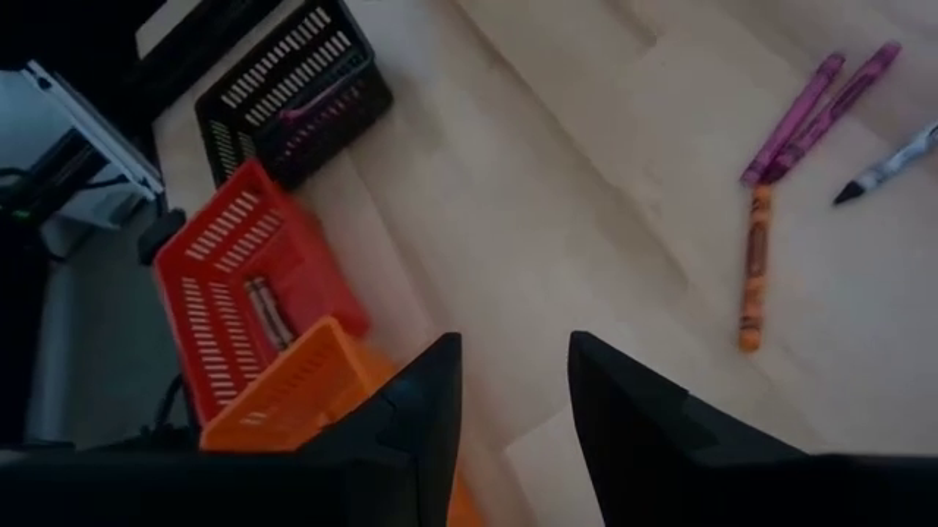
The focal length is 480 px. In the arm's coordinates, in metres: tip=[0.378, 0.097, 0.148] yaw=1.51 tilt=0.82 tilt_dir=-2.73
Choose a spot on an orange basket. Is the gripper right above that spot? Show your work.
Orange basket: at (324, 378)
Spot straight below the gripper: (629, 399)
Offset right in the picture ~ -0.176 m
Offset up in the picture ~ 0.015 m
Picture right, in the arm's axes = (cos(yaw), sin(yaw)) = (cos(1.51), sin(1.51)) = (0.061, 0.998)
Picture up, in the arm's axes = (-sin(yaw), cos(yaw)) = (-0.998, 0.061)
Move = offset right * picture right + offset up * picture up = -0.176 * (0.061, 0.998) + 0.015 * (-0.998, 0.061) = (-0.026, -0.175) m
Goal = tip + move = (0.378, 0.097) + (-0.026, -0.175) = (0.352, -0.078) m
Length of the move = sqrt((-0.026)**2 + (-0.175)**2) = 0.177 m
Lined up (within 0.02 m)? 0.177 >= 0.02, so no
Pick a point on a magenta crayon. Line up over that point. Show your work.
Magenta crayon: at (828, 68)
Spot straight below the gripper: (629, 399)
Offset right in the picture ~ 0.118 m
Offset up in the picture ~ 0.162 m
Picture right, in the arm's axes = (cos(yaw), sin(yaw)) = (cos(1.51), sin(1.51)) = (0.061, 0.998)
Picture up, in the arm's axes = (-sin(yaw), cos(yaw)) = (-0.998, 0.061)
Move = offset right * picture right + offset up * picture up = 0.118 * (0.061, 0.998) + 0.162 * (-0.998, 0.061) = (-0.154, 0.128) m
Goal = tip + move = (0.378, 0.097) + (-0.154, 0.128) = (0.224, 0.225) m
Length of the move = sqrt((-0.154)**2 + 0.128**2) = 0.200 m
Lined up before the move (within 0.02 m)? 0.200 >= 0.02, so no
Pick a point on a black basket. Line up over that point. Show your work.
Black basket: at (314, 119)
Spot straight below the gripper: (629, 399)
Offset right in the picture ~ -0.192 m
Offset up in the picture ~ 0.199 m
Picture right, in the arm's axes = (cos(yaw), sin(yaw)) = (cos(1.51), sin(1.51)) = (0.061, 0.998)
Picture up, in the arm's axes = (-sin(yaw), cos(yaw)) = (-0.998, 0.061)
Move = offset right * picture right + offset up * picture up = -0.192 * (0.061, 0.998) + 0.199 * (-0.998, 0.061) = (-0.210, -0.179) m
Goal = tip + move = (0.378, 0.097) + (-0.210, -0.179) = (0.168, -0.082) m
Length of the move = sqrt((-0.210)**2 + (-0.179)**2) = 0.276 m
Lined up before the move (within 0.02 m)? 0.276 >= 0.02, so no
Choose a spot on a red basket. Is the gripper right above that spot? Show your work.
Red basket: at (252, 236)
Spot straight below the gripper: (629, 399)
Offset right in the picture ~ -0.269 m
Offset up in the picture ~ 0.130 m
Picture right, in the arm's axes = (cos(yaw), sin(yaw)) = (cos(1.51), sin(1.51)) = (0.061, 0.998)
Picture up, in the arm's axes = (-sin(yaw), cos(yaw)) = (-0.998, 0.061)
Move = offset right * picture right + offset up * picture up = -0.269 * (0.061, 0.998) + 0.130 * (-0.998, 0.061) = (-0.146, -0.261) m
Goal = tip + move = (0.378, 0.097) + (-0.146, -0.261) = (0.232, -0.164) m
Length of the move = sqrt((-0.146)**2 + (-0.261)**2) = 0.299 m
Lined up (within 0.02 m)? 0.299 >= 0.02, so no
